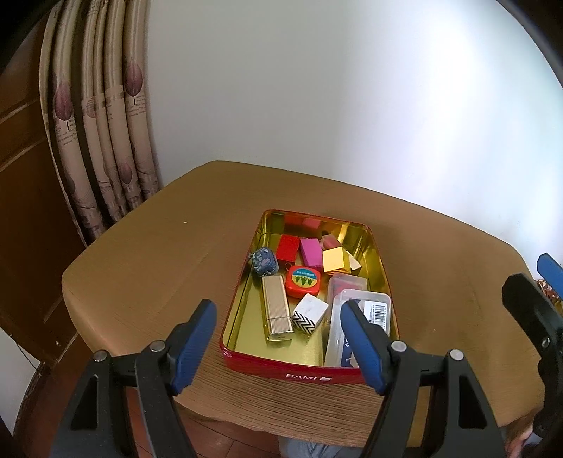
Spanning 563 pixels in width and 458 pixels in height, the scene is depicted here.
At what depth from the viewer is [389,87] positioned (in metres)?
0.428

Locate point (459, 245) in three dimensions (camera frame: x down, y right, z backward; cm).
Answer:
(1.3, 49.1, -44.1)

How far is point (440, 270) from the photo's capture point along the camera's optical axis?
1.239ft

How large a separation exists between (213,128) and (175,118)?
0.593 ft

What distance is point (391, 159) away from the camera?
0.545 meters

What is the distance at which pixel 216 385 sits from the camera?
0.655 ft

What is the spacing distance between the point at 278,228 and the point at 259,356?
21.8cm

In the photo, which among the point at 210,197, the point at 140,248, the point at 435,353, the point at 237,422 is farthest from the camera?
the point at 210,197

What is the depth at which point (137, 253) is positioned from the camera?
1.137 ft

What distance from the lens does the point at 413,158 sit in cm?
50.5

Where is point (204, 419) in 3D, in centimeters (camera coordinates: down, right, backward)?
(19.5, -8.2, -16.5)

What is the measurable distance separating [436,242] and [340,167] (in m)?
0.366

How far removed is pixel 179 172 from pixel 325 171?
577 millimetres

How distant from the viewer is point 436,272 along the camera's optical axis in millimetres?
372

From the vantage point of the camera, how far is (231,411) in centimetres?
17.7

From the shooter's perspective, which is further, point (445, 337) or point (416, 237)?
point (416, 237)

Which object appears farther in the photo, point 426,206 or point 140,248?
point 426,206
